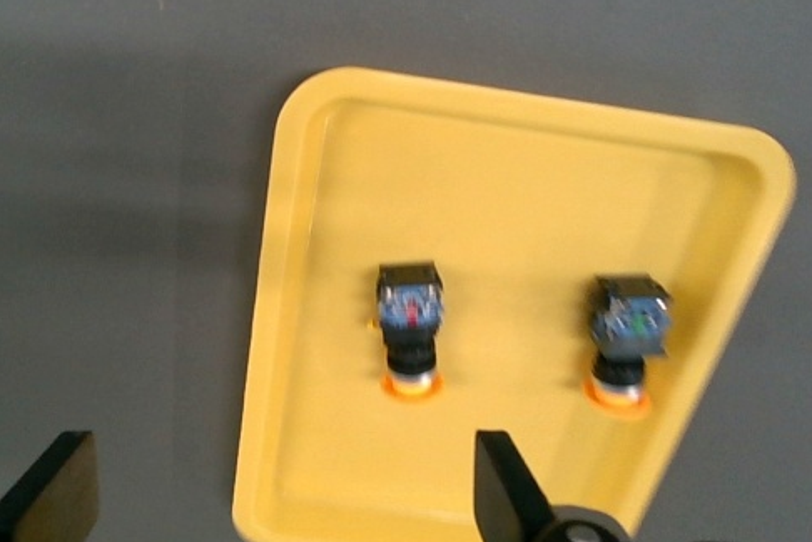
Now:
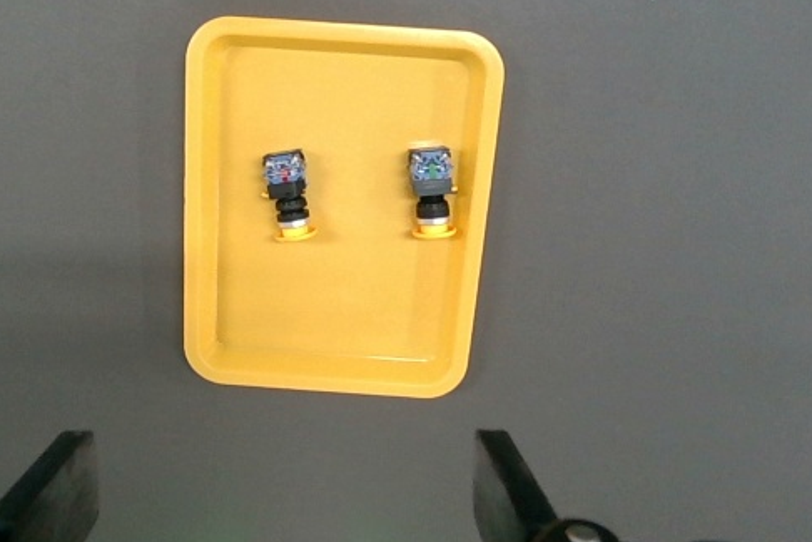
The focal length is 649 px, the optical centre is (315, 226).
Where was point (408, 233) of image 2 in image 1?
[568, 382]
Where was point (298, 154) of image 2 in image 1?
[434, 281]
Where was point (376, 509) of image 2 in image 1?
out of view
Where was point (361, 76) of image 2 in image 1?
[547, 165]
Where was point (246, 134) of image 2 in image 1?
[351, 233]
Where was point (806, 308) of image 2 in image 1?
out of view
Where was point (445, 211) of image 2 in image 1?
[640, 376]
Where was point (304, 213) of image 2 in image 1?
[431, 362]
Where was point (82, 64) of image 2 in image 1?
[96, 109]
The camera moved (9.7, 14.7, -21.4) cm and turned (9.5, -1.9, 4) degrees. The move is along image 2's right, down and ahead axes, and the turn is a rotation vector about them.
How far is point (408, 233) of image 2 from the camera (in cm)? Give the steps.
In image 1: (568, 382)
Lens distortion: small
Corrected for the turn = (568, 382) rotated by (-9.5, 1.9, -4) degrees = (623, 484)
Disparity in y = 484 - 233 = 251 px
Pixels from centre = 484 - 226 = 258 px
Depth = (focal length · move down - pixels from centre · move ahead) / disparity = (649 · 14.7 - 258 · (-21.4)) / 251 = (9540.3 - (-5521.2)) / 251 = 15061.5 / 251 = 60.0 cm
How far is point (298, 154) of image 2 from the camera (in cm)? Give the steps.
In image 1: (434, 281)
Lens distortion: small
Corrected for the turn = (434, 281) rotated by (-9.5, 1.9, -4) degrees = (468, 383)
Disparity in y = 383 - 154 = 229 px
Pixels from centre = 383 - 226 = 157 px
Depth = (focal length · move down - pixels from centre · move ahead) / disparity = (649 · 14.7 - 157 · (-21.4)) / 229 = (9540.3 - (-3359.8)) / 229 = 12900.1 / 229 = 56.3 cm
